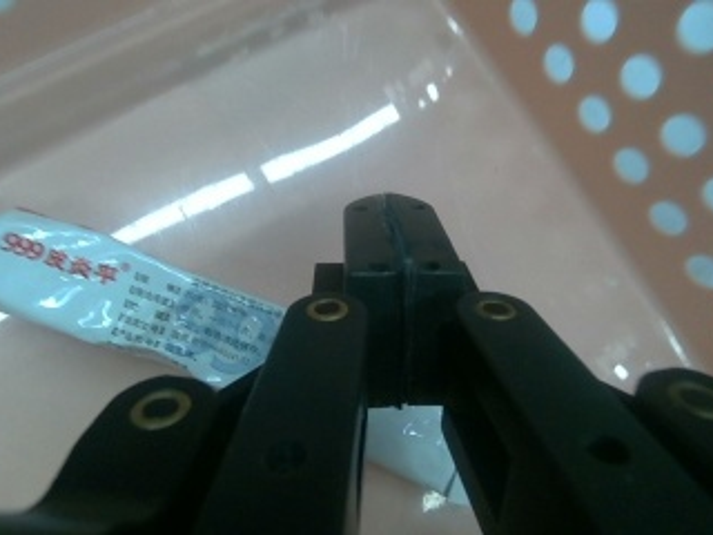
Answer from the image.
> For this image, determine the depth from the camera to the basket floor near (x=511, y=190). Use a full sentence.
The camera depth at the basket floor near (x=511, y=190) is 0.132 metres.
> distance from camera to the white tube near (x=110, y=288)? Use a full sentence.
Measured from the camera, the white tube near (x=110, y=288) is 0.101 metres away.
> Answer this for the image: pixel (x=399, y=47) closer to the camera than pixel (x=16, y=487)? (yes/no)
no
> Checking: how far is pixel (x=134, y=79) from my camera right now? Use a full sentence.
In this image, the depth of pixel (x=134, y=79) is roughly 0.126 metres.
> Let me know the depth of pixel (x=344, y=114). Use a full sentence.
The estimated depth of pixel (x=344, y=114) from the camera is 0.131 metres.
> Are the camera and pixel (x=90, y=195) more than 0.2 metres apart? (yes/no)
no
